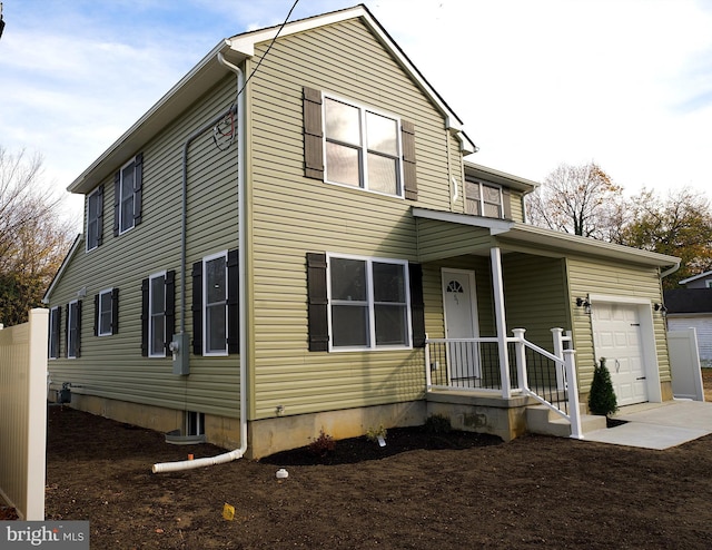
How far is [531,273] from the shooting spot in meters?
10.1

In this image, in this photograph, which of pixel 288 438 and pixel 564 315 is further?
pixel 564 315

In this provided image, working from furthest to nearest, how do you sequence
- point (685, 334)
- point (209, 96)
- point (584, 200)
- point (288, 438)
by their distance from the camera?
point (584, 200)
point (685, 334)
point (209, 96)
point (288, 438)

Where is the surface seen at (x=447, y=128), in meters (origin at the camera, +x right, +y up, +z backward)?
(1.87, 2.98, -10.88)

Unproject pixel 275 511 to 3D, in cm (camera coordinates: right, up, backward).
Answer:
(-73, -214, -483)

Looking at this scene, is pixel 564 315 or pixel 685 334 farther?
pixel 685 334

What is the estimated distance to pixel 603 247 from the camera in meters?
9.68

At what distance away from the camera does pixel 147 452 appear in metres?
7.49

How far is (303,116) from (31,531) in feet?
21.2

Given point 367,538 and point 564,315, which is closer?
point 367,538

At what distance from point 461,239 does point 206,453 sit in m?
4.98

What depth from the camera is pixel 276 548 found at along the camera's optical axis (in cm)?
396

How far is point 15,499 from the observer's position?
14.4 ft

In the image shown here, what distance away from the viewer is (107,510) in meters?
4.71

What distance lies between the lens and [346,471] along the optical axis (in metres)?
6.31

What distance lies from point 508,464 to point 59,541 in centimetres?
474

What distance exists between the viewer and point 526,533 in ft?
13.7

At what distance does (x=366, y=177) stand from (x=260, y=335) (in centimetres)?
341

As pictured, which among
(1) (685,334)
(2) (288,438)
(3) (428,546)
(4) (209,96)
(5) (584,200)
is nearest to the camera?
(3) (428,546)

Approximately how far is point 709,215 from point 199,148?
34974 millimetres

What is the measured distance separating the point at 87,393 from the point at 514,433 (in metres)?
10.3

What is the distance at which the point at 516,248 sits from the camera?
8.41 metres

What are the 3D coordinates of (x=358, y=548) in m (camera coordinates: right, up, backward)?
(0.02, -2.01, -3.93)
